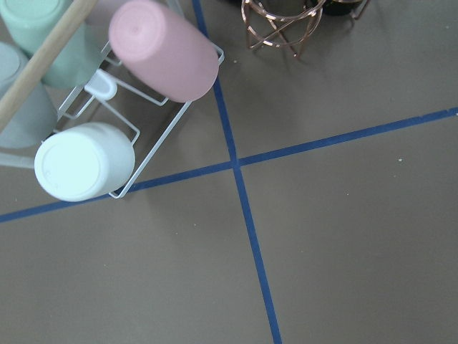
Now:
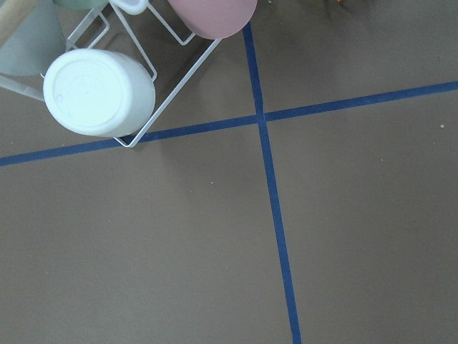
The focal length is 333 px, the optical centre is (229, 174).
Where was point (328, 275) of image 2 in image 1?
[307, 305]
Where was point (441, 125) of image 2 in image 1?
[400, 159]
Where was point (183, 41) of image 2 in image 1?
[160, 102]
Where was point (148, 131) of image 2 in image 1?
[135, 182]
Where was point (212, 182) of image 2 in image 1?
[195, 224]
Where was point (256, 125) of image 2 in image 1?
[231, 170]
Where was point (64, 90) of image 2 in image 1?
[51, 167]
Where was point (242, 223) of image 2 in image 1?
[224, 260]
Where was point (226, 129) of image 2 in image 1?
[204, 175]
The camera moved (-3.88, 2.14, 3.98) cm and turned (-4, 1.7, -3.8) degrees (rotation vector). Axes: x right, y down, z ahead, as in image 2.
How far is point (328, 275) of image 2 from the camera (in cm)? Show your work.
Same point in image 1: (307, 305)
Lens distortion: small
Corrected for the turn = (307, 305) rotated by (4, -1.7, 3.8) degrees = (287, 283)
Disparity in x = 287 − 328 = -41 px
Pixels from centre = 287 − 229 = 58 px
Depth = (focal length × move right − pixels from centre × move ahead) / disparity = (333 × (-3.88) − 58 × 3.98) / (-41) = (-1292.04 − 230.84) / (-41) = -1522.88 / (-41) = 37.1 cm
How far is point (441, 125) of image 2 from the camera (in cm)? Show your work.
Same point in image 1: (400, 159)
Lens distortion: small
Corrected for the turn = (400, 159) rotated by (4, -1.7, 3.8) degrees = (390, 147)
Disparity in x = 390 − 441 = -51 px
Pixels from centre = 390 − 229 = 161 px
Depth = (focal length × move right − pixels from centre × move ahead) / disparity = (333 × (-3.88) − 161 × 3.98) / (-51) = (-1292.04 − 640.78) / (-51) = -1932.82 / (-51) = 37.9 cm
